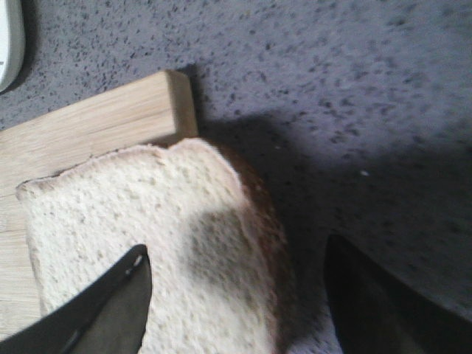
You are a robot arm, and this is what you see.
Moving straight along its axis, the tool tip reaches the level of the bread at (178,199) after 31 millimetres.
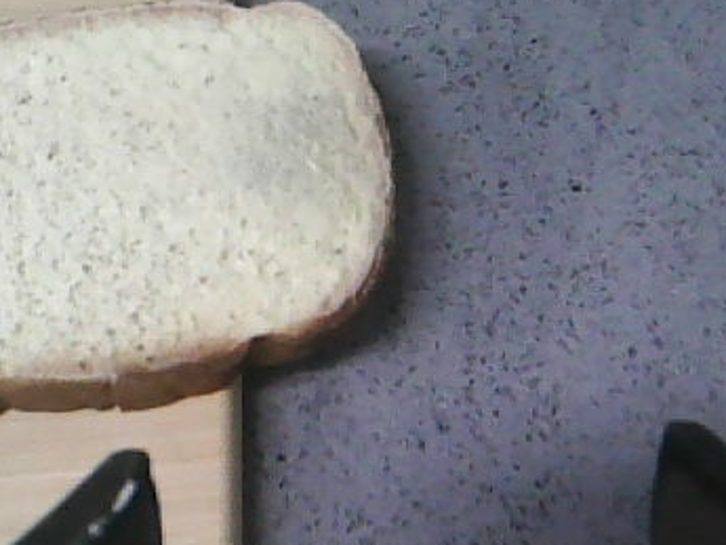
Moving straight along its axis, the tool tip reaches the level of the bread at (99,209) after 147 millimetres.
